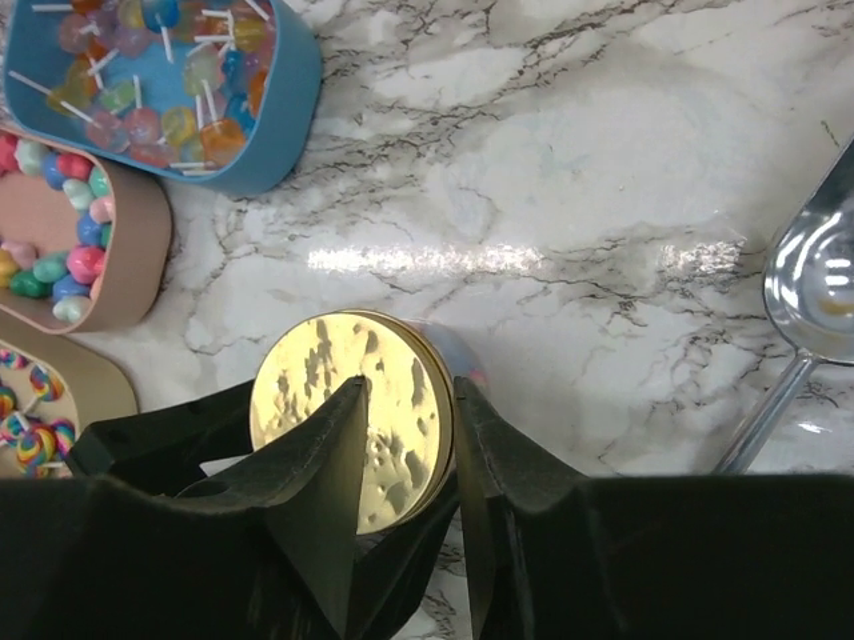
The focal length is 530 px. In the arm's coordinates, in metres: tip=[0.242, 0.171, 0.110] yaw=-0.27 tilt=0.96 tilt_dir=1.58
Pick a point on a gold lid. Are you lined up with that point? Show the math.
Gold lid: pixel (334, 347)
Where the gripper would land if it went straight down: (448, 383)
Error right in the picture ~ -0.043 m
Error up in the picture ~ 0.013 m
Picture right, in the arm's axes = (cos(yaw), sin(yaw)) = (cos(-0.27), sin(-0.27)) = (0.964, -0.267)
Picture up, in the arm's axes = (-sin(yaw), cos(yaw)) = (0.267, 0.964)
Move = error right * picture right + error up * picture up = -0.043 * (0.964, -0.267) + 0.013 * (0.267, 0.964) = (-0.038, 0.024) m
Goal = tip + move = (0.242, 0.171) + (-0.038, 0.024) = (0.204, 0.195) m
Distance to move = sqrt((-0.038)**2 + 0.024**2) = 0.045 m
Lined up (within 0.02 m)? 0.045 >= 0.02, so no
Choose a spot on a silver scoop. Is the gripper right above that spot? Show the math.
Silver scoop: pixel (807, 286)
Where the gripper would land if it went straight down: (448, 383)
Error right in the picture ~ 0.119 m
Error up in the picture ~ 0.033 m
Picture right, in the arm's axes = (cos(yaw), sin(yaw)) = (cos(-0.27), sin(-0.27)) = (0.964, -0.267)
Picture up, in the arm's axes = (-sin(yaw), cos(yaw)) = (0.267, 0.964)
Move = error right * picture right + error up * picture up = 0.119 * (0.964, -0.267) + 0.033 * (0.267, 0.964) = (0.124, 0.000) m
Goal = tip + move = (0.242, 0.171) + (0.124, 0.000) = (0.366, 0.171) m
Distance to move = sqrt(0.124**2 + 0.000**2) = 0.124 m
Lined up (within 0.02 m)? 0.124 >= 0.02, so no
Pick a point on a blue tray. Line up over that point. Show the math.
Blue tray: pixel (271, 152)
Where the gripper would land if it went straight down: (448, 383)
Error right in the picture ~ -0.099 m
Error up in the picture ~ 0.106 m
Picture right, in the arm's axes = (cos(yaw), sin(yaw)) = (cos(-0.27), sin(-0.27)) = (0.964, -0.267)
Picture up, in the arm's axes = (-sin(yaw), cos(yaw)) = (0.267, 0.964)
Move = error right * picture right + error up * picture up = -0.099 * (0.964, -0.267) + 0.106 * (0.267, 0.964) = (-0.067, 0.129) m
Goal = tip + move = (0.242, 0.171) + (-0.067, 0.129) = (0.175, 0.300) m
Distance to move = sqrt((-0.067)**2 + 0.129**2) = 0.145 m
Lined up before the move (within 0.02 m)? 0.145 >= 0.02, so no
